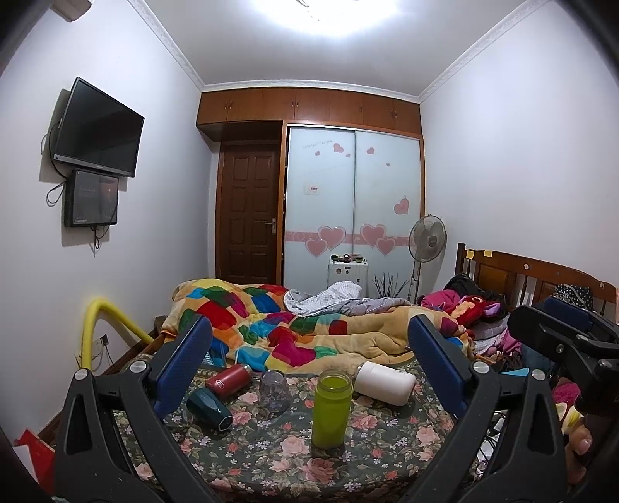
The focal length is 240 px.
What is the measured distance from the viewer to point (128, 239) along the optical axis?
127.2cm

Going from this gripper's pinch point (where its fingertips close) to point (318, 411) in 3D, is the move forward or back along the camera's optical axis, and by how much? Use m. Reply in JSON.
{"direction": "forward", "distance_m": 0.186}

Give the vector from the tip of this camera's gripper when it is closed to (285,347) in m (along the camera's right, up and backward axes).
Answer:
(-0.088, -0.318, -0.676)

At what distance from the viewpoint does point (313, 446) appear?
0.34 metres

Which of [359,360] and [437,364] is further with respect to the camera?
[359,360]

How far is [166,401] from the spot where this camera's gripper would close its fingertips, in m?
0.09

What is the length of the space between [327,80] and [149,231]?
7.394ft

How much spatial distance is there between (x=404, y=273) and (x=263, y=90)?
2488mm

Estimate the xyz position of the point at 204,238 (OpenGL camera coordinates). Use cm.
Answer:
(-130.5, 13.4, -273.0)

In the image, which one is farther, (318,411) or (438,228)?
(438,228)

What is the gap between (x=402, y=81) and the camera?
6.178 ft

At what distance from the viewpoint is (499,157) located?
1126 mm

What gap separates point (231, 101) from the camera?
2.12m

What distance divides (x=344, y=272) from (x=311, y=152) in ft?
4.04

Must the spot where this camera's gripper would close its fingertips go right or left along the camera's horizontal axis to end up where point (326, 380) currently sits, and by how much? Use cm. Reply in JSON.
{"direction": "right", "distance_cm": 2.6}

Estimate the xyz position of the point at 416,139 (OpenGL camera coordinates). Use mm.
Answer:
(1180, 1224, -2252)

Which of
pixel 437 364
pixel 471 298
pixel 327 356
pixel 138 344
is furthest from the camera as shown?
pixel 138 344

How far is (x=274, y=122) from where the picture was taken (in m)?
2.23

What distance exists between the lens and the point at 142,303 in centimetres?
142.3

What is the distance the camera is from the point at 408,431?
13.79 inches

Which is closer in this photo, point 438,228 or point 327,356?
point 327,356

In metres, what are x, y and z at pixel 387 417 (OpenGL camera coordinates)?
(0.168, -0.365, -0.401)

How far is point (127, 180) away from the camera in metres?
1.20

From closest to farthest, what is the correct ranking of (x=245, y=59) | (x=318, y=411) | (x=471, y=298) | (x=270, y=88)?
(x=318, y=411) < (x=471, y=298) < (x=245, y=59) < (x=270, y=88)

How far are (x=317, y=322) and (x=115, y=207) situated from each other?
1.30 metres

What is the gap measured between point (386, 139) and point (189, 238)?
2356mm

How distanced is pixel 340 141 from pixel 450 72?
1372mm
